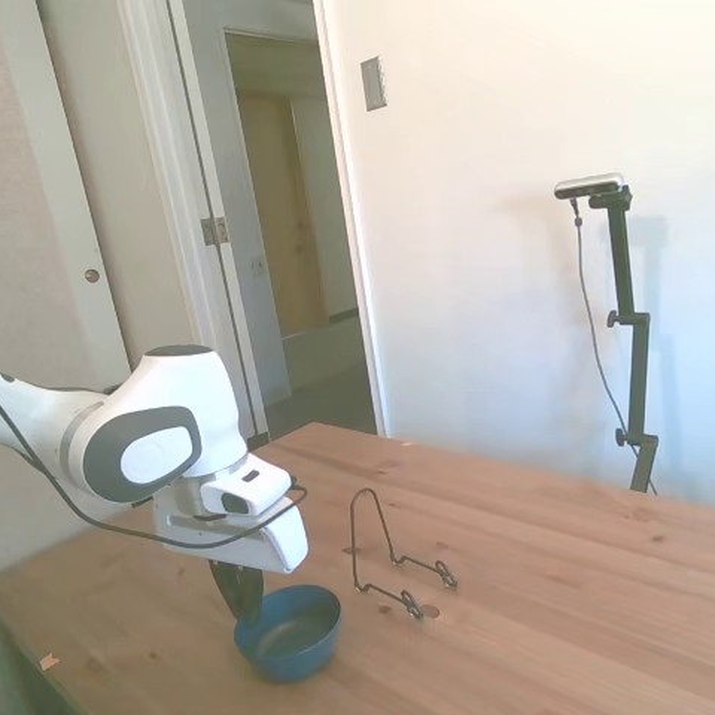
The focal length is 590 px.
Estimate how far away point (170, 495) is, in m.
0.687
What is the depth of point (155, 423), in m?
0.546
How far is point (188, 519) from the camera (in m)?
0.681
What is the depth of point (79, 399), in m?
0.592
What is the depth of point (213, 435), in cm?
61.2
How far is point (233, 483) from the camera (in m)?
0.621
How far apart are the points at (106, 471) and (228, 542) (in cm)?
18.6
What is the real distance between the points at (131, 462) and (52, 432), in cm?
10.0
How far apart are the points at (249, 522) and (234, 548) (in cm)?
6.1
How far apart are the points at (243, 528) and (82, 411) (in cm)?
20.5
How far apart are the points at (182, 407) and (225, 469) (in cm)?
9.0
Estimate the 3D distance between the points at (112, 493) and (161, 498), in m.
0.161
